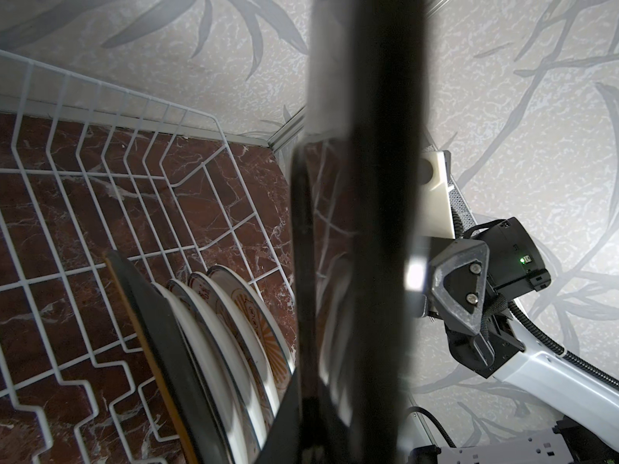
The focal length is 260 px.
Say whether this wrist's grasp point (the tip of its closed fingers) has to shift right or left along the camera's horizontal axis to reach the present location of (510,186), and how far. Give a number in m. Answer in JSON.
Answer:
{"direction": "right", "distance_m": 0.466}

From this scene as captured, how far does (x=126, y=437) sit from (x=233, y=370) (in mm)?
184

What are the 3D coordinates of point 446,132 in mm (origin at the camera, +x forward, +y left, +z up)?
(617, -338, 230)

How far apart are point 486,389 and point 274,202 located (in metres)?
0.738

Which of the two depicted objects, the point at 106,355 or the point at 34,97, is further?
the point at 34,97

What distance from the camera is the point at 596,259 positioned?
0.527m

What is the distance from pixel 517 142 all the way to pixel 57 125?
819 mm

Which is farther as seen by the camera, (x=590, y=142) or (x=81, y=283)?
(x=590, y=142)

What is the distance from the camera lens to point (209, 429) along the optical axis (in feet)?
0.489

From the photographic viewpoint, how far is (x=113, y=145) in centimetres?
40.3

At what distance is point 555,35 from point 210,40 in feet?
2.204

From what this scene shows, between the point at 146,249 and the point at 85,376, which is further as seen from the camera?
the point at 146,249

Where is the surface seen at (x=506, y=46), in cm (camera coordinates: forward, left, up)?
(53.5, -43.2, 37.8)

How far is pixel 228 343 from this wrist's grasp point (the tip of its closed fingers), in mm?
132

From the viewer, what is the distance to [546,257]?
56.8 centimetres

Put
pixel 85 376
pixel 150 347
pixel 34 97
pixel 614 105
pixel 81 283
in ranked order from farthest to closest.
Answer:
pixel 614 105, pixel 34 97, pixel 81 283, pixel 85 376, pixel 150 347

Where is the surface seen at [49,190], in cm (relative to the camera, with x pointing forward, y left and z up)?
(32.1, 29.6, 4.5)

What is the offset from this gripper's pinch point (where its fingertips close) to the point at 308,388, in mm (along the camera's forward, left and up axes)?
(-22, 6, 10)

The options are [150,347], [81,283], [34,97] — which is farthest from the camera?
[34,97]

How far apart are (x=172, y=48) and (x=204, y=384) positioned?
1.438 feet

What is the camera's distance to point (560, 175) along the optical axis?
530mm

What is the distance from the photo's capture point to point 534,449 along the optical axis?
351mm

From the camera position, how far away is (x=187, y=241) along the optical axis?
1.401ft

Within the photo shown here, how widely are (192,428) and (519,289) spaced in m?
0.298

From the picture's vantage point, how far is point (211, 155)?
1.821ft

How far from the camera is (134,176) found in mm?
404

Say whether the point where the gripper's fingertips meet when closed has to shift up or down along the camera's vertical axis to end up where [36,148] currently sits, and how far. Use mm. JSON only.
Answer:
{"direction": "up", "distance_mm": 142}
